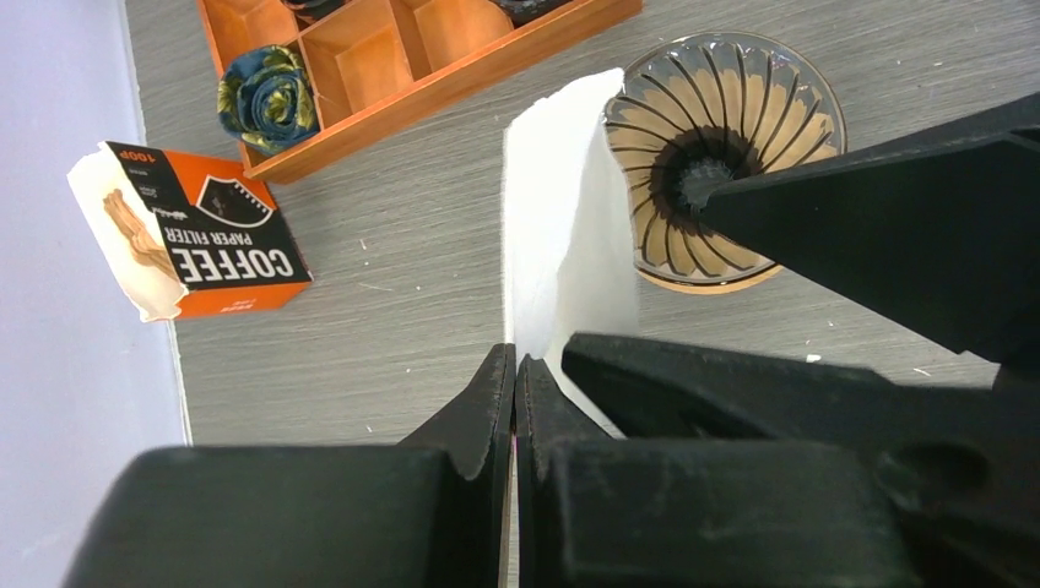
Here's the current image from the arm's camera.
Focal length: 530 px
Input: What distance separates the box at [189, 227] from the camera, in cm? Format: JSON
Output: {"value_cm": 39.7}
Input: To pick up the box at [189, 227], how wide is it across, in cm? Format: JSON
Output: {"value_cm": 14.2}
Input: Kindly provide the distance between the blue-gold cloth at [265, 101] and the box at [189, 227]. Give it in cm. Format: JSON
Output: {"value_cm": 13.0}
